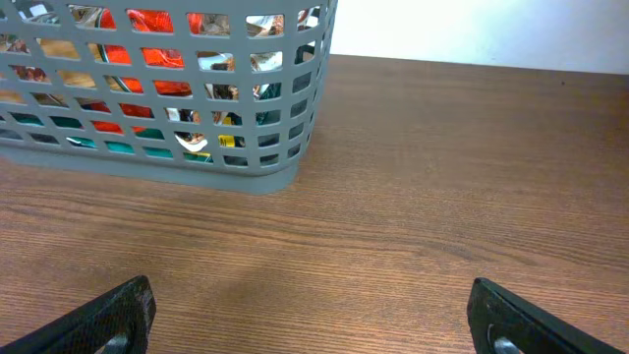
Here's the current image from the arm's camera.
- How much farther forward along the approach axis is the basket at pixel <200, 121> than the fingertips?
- ~0.169 m
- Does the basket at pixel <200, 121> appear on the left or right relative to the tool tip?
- left
